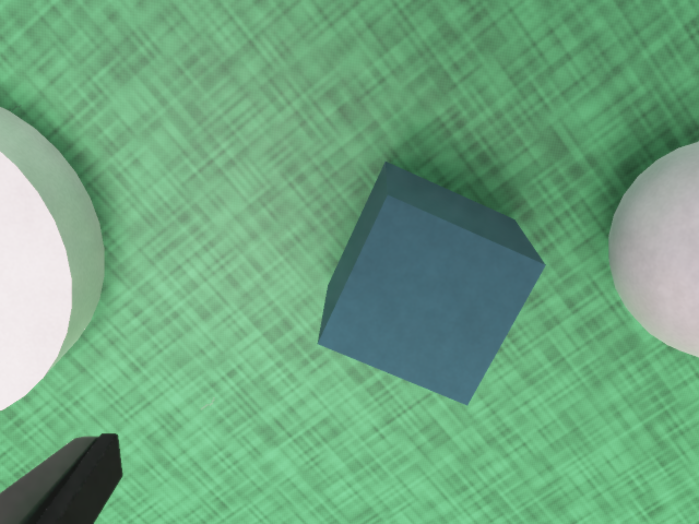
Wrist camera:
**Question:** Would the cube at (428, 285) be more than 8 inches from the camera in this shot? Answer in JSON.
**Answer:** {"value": false}

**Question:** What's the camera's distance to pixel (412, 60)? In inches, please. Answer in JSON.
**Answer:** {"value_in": 6.0}

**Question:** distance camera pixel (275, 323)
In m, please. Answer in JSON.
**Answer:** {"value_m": 0.172}

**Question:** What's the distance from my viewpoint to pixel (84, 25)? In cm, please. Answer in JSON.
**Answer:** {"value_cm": 15.2}

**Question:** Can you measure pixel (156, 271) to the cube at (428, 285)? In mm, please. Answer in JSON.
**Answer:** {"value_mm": 68}

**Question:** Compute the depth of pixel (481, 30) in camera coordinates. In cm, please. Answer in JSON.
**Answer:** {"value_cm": 14.9}

